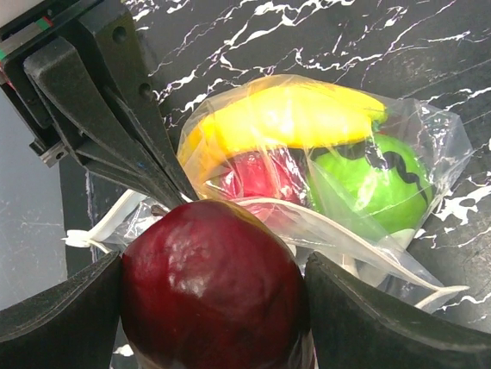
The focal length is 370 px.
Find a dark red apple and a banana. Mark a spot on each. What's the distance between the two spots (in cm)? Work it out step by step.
Dark red apple: pixel (215, 297), depth ~ 11.5 cm
Banana: pixel (299, 114), depth ~ 23.4 cm
Gap across the image ~ 10.1 cm
Depth gap = 23.4 - 11.5 = 11.9 cm
Distance = sqrt(gap across the image**2 + depth gap**2) = sqrt(10.1**2 + 11.9**2) = 15.6 cm
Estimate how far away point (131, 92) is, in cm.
19.1
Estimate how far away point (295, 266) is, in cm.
13.4
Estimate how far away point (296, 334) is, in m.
0.12
